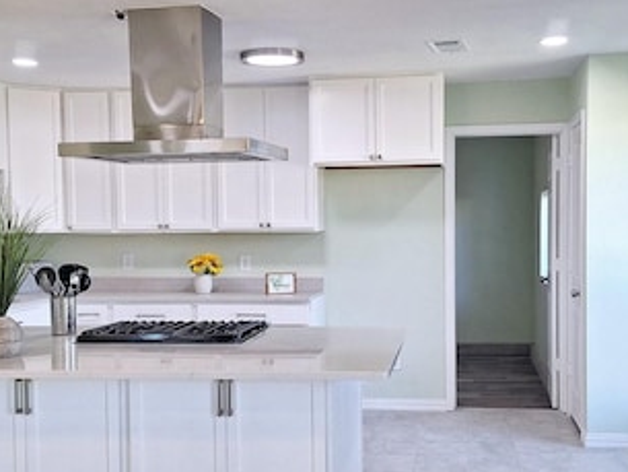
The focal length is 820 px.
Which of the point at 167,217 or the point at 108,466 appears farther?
the point at 167,217

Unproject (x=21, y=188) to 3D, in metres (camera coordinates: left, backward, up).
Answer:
(2.08, -5.91, 0.33)

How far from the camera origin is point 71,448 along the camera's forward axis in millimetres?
3270

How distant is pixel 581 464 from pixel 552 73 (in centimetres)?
255

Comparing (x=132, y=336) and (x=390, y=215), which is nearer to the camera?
(x=132, y=336)

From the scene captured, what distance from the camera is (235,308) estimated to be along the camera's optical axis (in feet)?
18.7

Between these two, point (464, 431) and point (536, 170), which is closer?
point (464, 431)

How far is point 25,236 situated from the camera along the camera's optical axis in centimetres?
348

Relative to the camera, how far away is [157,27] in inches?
147

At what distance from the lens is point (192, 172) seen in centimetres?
592

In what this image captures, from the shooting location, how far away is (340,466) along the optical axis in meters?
3.31

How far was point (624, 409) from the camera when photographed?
5007 millimetres

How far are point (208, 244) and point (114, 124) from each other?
1100 millimetres

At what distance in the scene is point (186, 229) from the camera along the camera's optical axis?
19.5ft

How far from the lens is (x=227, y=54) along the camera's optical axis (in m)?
4.77

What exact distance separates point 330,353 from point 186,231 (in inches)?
116

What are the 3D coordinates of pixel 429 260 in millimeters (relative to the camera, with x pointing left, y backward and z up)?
(-847, -6021, -183)

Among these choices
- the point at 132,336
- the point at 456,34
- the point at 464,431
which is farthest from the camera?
the point at 464,431

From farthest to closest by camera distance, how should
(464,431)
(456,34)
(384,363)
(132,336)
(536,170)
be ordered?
(536,170) → (464,431) → (456,34) → (132,336) → (384,363)

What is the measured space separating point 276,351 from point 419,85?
9.12ft

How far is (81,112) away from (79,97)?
4.1 inches

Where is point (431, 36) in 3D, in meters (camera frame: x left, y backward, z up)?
(-0.62, -4.37, 1.05)

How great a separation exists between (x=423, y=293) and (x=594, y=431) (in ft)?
5.15
